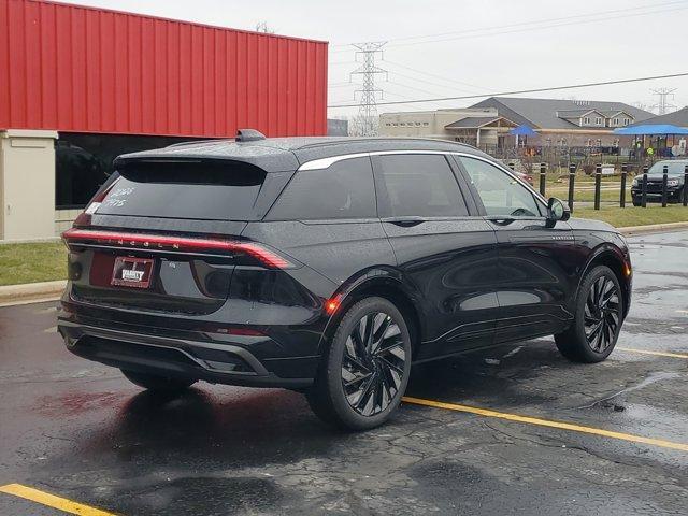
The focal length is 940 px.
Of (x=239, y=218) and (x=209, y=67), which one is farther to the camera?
(x=209, y=67)

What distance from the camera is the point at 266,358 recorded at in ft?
17.0

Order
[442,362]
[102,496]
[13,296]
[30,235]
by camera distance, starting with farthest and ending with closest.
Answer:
[30,235] > [13,296] > [442,362] > [102,496]

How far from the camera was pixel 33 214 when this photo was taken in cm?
1689

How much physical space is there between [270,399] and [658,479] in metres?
2.71

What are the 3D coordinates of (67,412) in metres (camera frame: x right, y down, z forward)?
(-1.82, 1.01, 6.20)

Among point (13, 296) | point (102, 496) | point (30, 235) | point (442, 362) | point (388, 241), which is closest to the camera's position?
point (102, 496)

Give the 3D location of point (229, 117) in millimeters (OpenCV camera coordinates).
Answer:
(-2498, -3061, 20578)

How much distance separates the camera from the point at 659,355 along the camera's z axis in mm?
8273

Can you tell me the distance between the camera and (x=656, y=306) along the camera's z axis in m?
11.1

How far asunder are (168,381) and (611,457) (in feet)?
10.1

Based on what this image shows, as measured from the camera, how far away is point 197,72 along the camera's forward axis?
772 inches

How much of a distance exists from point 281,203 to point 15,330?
4.82 m

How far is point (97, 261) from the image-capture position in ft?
18.5

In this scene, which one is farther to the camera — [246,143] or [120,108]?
[120,108]

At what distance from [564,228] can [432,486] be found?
3.28 m

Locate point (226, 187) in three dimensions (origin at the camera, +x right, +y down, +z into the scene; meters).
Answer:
(-0.68, -0.41, 5.48)

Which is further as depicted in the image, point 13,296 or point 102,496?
point 13,296

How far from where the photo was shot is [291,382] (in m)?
5.31

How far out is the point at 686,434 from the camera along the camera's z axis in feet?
19.2

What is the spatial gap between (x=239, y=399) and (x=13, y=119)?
1176 cm

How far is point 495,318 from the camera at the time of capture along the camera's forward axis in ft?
22.0

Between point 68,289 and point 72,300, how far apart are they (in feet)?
0.50
